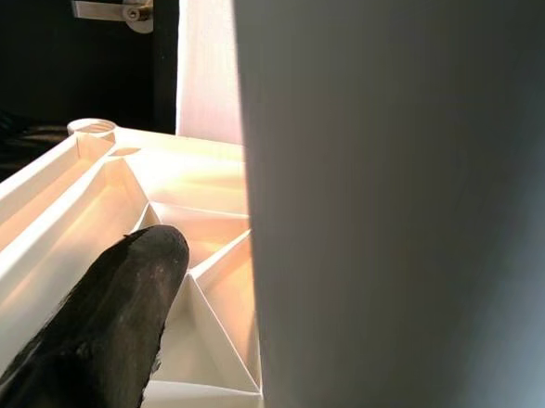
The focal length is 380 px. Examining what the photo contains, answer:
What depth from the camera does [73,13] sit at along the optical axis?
0.509m

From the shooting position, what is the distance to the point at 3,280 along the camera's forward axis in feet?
0.732

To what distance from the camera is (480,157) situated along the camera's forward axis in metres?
0.046

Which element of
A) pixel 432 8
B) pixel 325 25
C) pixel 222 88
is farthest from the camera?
pixel 222 88

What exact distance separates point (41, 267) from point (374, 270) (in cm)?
25.0

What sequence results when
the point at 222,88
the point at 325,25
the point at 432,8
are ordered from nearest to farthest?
the point at 432,8 < the point at 325,25 < the point at 222,88

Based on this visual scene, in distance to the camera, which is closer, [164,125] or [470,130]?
[470,130]

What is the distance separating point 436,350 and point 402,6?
48mm

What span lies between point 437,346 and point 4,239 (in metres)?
0.287

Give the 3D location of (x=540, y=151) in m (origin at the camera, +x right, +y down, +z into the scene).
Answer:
(0.032, -0.006, 0.045)

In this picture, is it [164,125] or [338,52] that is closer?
[338,52]

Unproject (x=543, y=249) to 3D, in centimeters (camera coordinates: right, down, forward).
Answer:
(3.6, 0.6, 5.0)

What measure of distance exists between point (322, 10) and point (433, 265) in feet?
0.148

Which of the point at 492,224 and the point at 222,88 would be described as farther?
the point at 222,88

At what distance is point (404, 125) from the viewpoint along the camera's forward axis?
4.7 cm

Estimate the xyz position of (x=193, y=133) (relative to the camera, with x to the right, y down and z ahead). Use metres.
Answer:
(-0.092, -0.082, 0.432)

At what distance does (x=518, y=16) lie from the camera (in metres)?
0.041

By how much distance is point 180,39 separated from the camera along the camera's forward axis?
40.7cm

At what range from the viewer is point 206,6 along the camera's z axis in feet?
1.288

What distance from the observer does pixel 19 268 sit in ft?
0.772

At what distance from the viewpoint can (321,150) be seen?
2.38 inches
